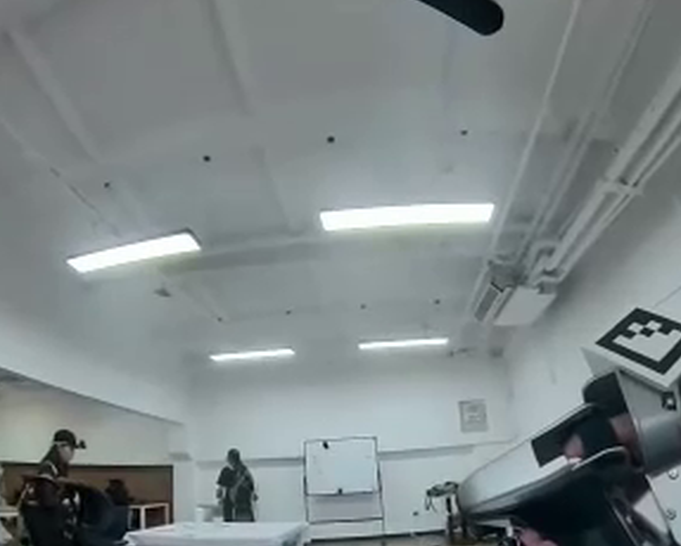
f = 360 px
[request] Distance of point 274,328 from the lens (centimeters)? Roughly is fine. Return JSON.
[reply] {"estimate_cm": 561}
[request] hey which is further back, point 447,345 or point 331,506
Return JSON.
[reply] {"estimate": "point 447,345"}
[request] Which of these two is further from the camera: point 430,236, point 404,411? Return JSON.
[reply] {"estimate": "point 404,411"}
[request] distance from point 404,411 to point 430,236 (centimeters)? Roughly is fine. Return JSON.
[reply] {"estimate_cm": 313}
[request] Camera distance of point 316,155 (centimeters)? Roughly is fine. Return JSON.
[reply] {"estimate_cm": 324}
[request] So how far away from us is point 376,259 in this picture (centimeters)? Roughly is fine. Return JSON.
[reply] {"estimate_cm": 427}
